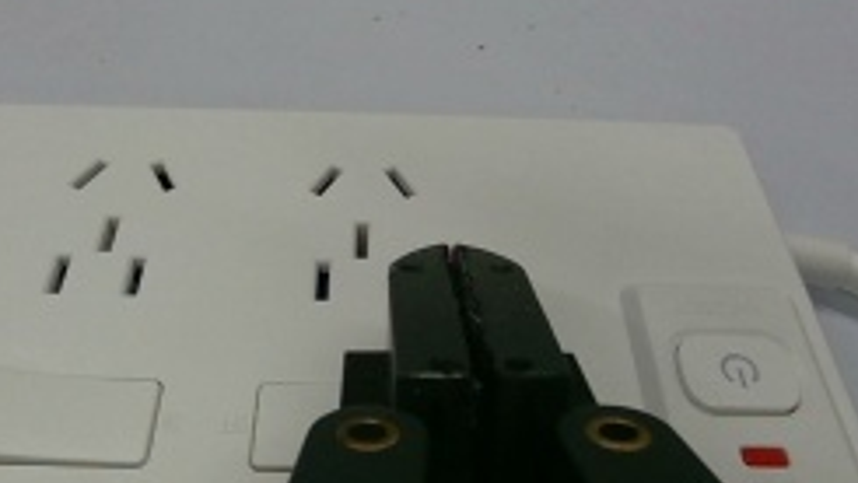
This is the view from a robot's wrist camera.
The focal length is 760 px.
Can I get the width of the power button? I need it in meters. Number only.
0.018

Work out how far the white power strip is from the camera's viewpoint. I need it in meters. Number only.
0.121

